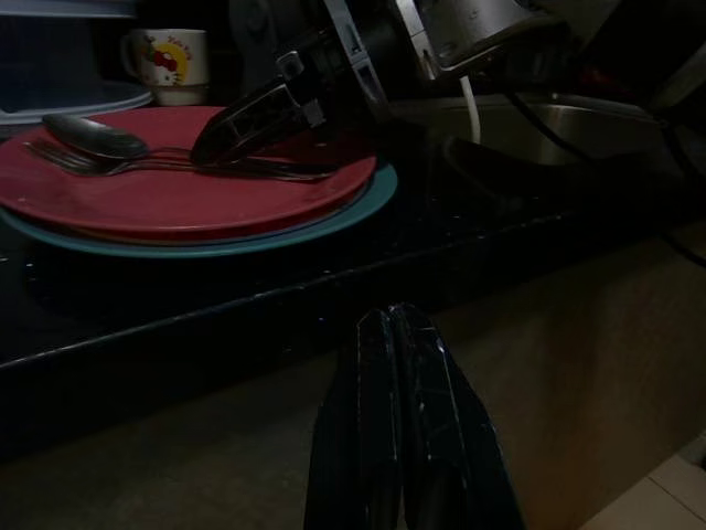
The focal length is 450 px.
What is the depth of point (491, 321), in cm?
33.1
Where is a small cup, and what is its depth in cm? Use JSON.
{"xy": [168, 60], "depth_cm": 50.6}
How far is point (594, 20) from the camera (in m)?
0.206
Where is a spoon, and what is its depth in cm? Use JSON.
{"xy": [96, 138], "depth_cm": 26.3}
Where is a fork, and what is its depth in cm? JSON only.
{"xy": [72, 160], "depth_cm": 25.3}
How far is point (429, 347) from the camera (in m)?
0.085
